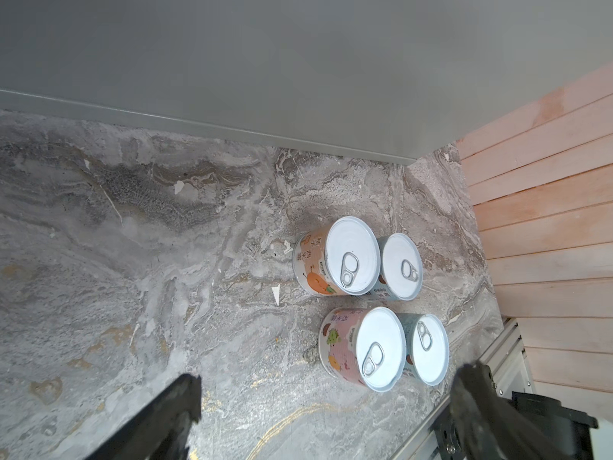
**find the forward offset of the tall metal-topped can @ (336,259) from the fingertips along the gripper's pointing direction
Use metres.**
~0.152 m.

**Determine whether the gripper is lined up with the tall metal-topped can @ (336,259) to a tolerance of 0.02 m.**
No.

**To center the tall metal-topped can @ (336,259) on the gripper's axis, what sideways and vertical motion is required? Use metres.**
0.016 m right, 0.042 m down.

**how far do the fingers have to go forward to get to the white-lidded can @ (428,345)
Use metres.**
~0.160 m.

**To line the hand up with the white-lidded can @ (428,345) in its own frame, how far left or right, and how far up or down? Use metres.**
0.130 m right, 0.161 m down.

